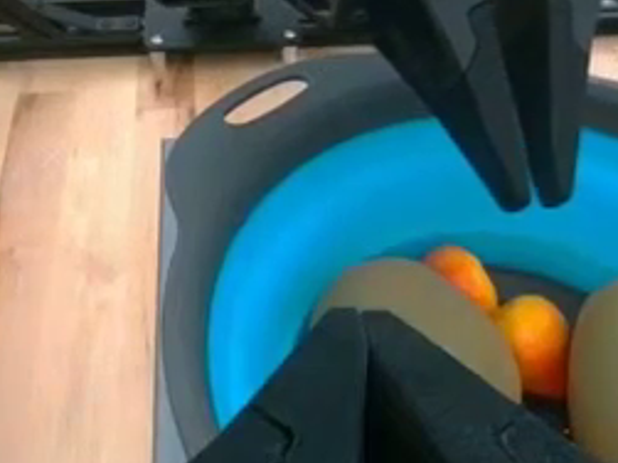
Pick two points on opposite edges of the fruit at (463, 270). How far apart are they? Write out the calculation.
Real size ≈ 2.6 cm
Endpoints: (436, 248), (495, 297)
Size in the image = √((495 − 436)² + (297 − 248)²) = 77 px
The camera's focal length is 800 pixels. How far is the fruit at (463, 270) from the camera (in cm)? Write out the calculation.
Depth = focal length × real size ÷ size in the image = 800 × 2.6 ÷ 77 = 27.0 cm
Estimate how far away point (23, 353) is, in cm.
45.8
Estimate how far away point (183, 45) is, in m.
0.64
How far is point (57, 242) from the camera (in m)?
0.52
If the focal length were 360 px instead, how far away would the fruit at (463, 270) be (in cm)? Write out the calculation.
Depth = focal length × real size ÷ size in the image = 360 × 2.6 ÷ 77 = 12.2 cm
